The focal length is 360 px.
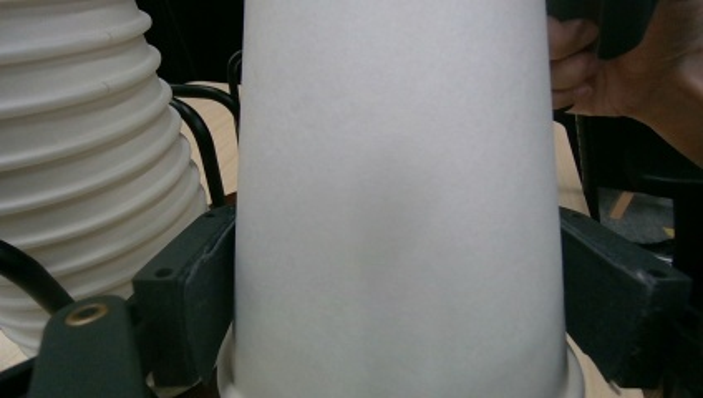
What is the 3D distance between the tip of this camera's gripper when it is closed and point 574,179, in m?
0.315

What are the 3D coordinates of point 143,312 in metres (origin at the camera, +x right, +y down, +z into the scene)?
(-0.037, 0.020, 0.064)

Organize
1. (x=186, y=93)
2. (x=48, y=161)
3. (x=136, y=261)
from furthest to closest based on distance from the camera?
1. (x=186, y=93)
2. (x=136, y=261)
3. (x=48, y=161)

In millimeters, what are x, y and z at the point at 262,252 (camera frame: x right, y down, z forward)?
(-16, 10, 66)

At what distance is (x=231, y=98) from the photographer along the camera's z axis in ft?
0.581

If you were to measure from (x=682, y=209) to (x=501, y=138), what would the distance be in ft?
1.363

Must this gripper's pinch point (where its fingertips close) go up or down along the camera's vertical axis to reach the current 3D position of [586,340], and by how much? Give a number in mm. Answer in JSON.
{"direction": "down", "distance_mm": 19}

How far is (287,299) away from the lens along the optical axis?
2.46 inches

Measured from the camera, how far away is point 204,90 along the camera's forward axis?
174 mm

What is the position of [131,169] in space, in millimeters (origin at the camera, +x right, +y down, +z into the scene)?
(-70, -9, 114)

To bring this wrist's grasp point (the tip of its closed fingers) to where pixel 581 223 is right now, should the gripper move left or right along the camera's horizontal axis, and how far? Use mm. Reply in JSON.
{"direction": "right", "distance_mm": 37}

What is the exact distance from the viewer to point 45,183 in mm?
100

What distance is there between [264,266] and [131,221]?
0.265 feet

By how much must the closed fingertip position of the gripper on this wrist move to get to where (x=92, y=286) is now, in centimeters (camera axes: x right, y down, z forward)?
(-9.7, 2.2, 0.7)

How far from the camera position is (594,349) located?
6.6 cm

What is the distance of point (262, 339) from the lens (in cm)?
6.7

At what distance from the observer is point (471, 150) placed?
58 mm

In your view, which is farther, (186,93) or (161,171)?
(186,93)

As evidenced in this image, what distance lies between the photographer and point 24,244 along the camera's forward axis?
4.06 inches

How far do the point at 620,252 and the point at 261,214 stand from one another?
64mm

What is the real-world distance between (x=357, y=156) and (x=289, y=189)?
1.4 centimetres

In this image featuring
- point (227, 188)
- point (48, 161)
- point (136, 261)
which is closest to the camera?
point (48, 161)

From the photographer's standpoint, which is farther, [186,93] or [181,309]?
[186,93]

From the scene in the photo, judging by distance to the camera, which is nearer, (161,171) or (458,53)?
(458,53)

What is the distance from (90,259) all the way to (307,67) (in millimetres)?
103

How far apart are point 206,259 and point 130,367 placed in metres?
0.023

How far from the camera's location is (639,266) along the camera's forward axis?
58 mm
